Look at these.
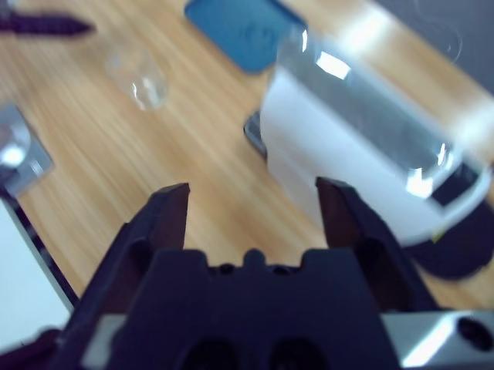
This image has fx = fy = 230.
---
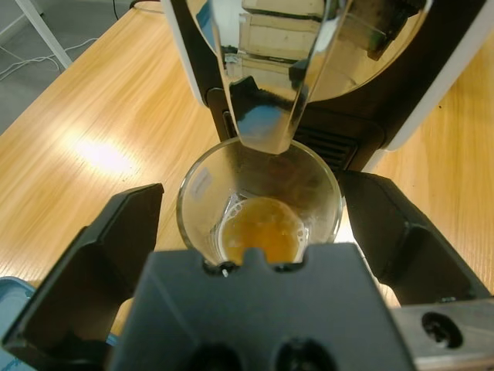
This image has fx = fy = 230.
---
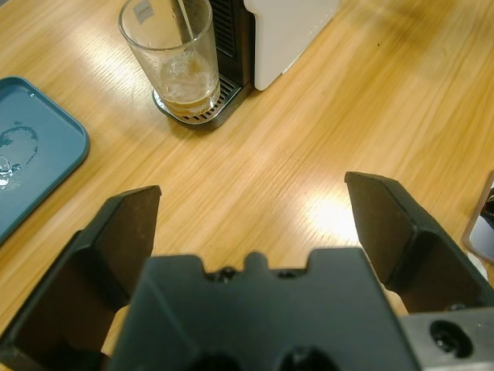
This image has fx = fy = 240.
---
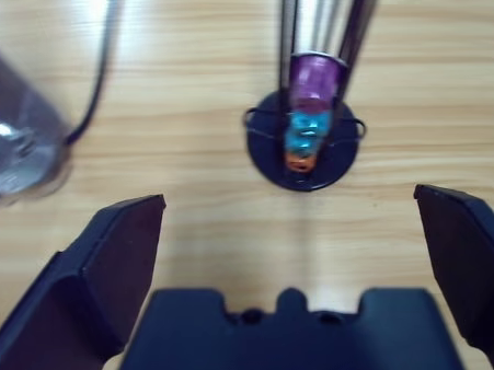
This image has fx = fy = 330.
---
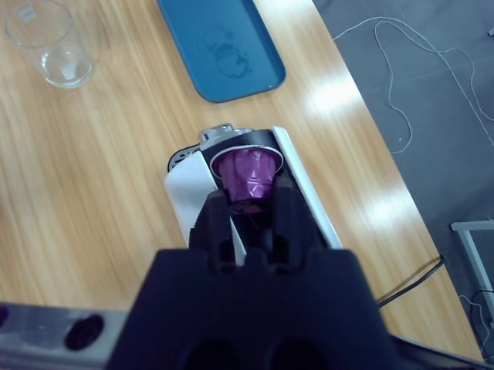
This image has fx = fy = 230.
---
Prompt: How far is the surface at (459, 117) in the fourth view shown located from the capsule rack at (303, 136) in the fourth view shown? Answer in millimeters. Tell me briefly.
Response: ~202 millimeters

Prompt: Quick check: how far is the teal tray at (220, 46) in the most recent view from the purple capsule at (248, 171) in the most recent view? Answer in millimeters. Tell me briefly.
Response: About 384 millimeters.

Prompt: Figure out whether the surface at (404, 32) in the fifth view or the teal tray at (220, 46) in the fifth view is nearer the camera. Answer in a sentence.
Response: The teal tray at (220, 46) in the fifth view is nearer.

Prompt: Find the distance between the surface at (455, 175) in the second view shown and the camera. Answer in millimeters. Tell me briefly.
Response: Around 218 millimeters.

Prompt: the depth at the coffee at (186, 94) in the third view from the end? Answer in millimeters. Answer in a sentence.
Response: It's about 233 millimeters away.

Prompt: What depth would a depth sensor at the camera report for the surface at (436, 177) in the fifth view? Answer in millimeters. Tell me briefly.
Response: Depth: 1503 millimeters.

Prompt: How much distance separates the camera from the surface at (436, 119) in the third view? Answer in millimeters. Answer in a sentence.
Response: That's 288 millimeters.

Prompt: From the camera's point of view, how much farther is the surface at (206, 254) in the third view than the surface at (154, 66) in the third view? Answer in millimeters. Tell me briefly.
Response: Roughly 33 millimeters.

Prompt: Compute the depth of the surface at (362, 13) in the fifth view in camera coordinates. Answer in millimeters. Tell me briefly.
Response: Roughly 1629 millimeters from the viewpoint.

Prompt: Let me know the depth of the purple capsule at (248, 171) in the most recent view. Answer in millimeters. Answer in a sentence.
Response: I'd say 111 millimeters.

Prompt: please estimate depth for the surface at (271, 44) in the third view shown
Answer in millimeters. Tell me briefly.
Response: 249 millimeters or so.

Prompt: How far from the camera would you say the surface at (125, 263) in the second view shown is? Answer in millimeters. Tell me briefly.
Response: 83 millimeters or so.

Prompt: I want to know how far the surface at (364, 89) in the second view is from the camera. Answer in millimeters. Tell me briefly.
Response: Close to 80 millimeters.

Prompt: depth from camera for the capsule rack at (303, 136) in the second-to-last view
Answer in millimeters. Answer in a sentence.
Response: It's 225 millimeters away.

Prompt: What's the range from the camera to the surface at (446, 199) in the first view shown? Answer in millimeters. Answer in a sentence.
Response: It's roughly 170 millimeters from the lens.

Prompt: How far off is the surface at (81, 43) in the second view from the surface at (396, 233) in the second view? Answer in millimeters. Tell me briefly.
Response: Estimated: 2193 millimeters.

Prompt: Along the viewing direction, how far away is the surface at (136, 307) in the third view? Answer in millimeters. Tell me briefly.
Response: 47 millimeters, roughly.

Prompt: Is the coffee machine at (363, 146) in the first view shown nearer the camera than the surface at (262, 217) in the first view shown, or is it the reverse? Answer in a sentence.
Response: The coffee machine at (363, 146) in the first view shown is the nearer one.

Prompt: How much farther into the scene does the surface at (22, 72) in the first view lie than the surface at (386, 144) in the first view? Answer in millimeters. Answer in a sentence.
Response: The surface at (22, 72) in the first view sits 293 millimeters further back.

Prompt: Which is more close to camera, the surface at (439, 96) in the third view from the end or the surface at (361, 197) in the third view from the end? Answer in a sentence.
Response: The surface at (361, 197) in the third view from the end sits closer.

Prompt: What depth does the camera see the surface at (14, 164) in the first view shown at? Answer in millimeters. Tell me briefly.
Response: 424 millimeters or so.

